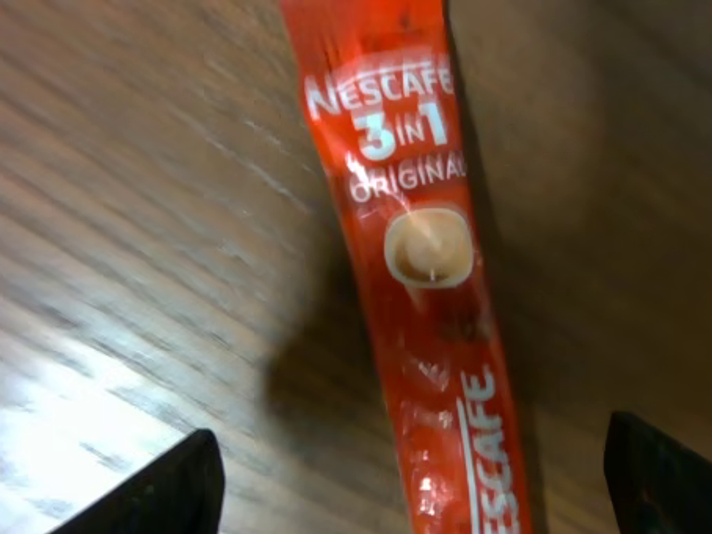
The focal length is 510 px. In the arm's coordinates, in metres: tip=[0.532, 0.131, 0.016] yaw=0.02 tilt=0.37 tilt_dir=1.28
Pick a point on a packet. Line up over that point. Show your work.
Packet: pixel (378, 101)
Spot straight below the gripper: (392, 440)
Error right in the image ≈ -0.004 m
Error up in the image ≈ 0.068 m
Image right, in the arm's axes = (cos(yaw), sin(yaw)) = (cos(0.02), sin(0.02)) = (1.000, 0.020)
Image up, in the arm's axes = (-sin(yaw), cos(yaw)) = (-0.020, 1.000)
Move = error right × image right + error up × image up = -0.004 × (1.000, 0.020) + 0.068 × (-0.020, 1.000) = (-0.005, 0.068) m
Target = tip + move = (0.532, 0.131) + (-0.005, 0.068) = (0.527, 0.199) m
Length of the move = √((-0.005)² + 0.068²) = 0.068 m
Lined up already (within 0.02 m)? 0.068 ≥ 0.02, so no
